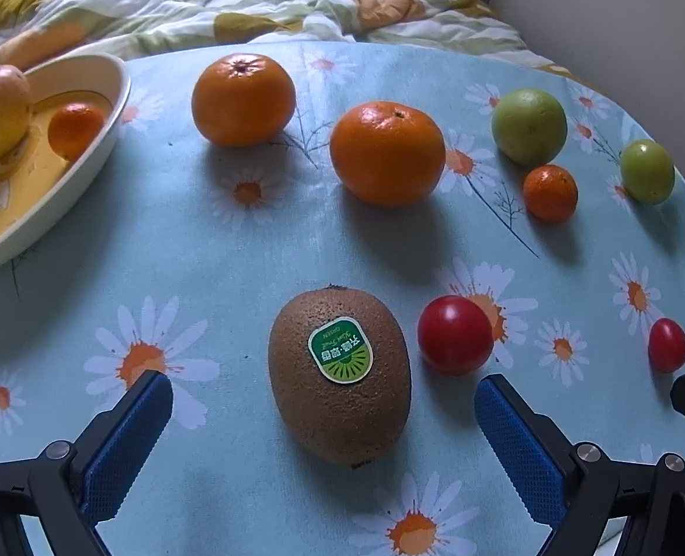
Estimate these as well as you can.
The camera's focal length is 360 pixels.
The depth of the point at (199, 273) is 15.6 cm.
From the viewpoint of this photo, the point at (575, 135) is 25.4 cm away.
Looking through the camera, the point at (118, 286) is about 14.8 cm away.
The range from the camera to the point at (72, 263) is 14.9 cm.
